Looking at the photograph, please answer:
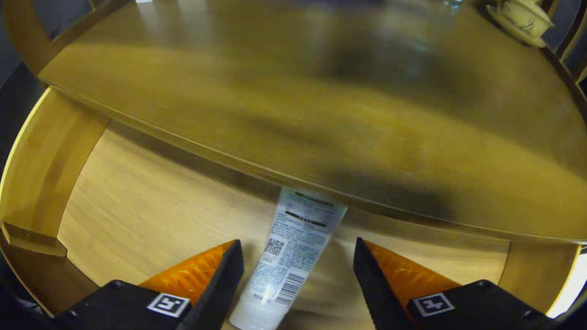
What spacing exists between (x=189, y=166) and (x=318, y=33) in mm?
166

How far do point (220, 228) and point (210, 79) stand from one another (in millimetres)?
138

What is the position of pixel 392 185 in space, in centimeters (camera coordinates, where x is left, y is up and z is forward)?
(-3.6, -0.9, 8.1)

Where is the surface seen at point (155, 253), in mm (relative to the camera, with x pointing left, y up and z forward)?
(124, -93, 176)

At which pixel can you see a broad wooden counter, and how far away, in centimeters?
[299, 89], 9.9 centimeters

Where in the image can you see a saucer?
(528, 39)

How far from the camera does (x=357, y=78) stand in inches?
4.01

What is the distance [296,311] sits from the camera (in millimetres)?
159

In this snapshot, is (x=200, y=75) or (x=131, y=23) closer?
(x=200, y=75)

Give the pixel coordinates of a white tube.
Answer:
(287, 261)

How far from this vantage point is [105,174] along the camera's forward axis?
20.3 cm

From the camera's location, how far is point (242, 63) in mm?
106

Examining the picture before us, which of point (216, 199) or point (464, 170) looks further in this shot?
point (216, 199)

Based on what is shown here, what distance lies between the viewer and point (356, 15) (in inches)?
5.07

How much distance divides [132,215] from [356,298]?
0.217 m

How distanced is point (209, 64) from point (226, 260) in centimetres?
11.9

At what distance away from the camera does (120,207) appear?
7.51 inches

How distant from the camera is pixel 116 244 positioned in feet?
0.577

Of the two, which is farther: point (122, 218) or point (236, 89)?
point (122, 218)

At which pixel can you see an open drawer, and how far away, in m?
(151, 206), 0.193 m

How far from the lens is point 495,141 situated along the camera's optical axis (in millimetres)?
88
